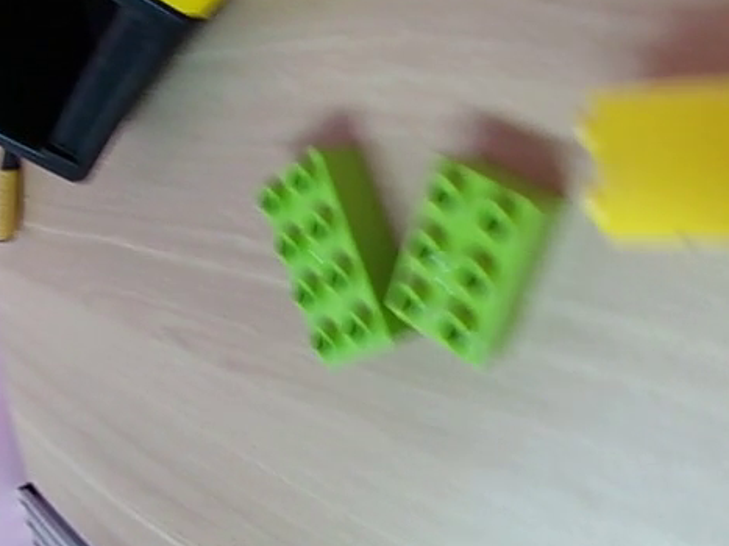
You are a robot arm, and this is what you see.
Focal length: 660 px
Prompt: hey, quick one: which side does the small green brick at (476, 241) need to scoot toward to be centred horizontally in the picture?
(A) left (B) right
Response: A

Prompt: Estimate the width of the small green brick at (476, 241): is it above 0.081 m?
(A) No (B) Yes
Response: A

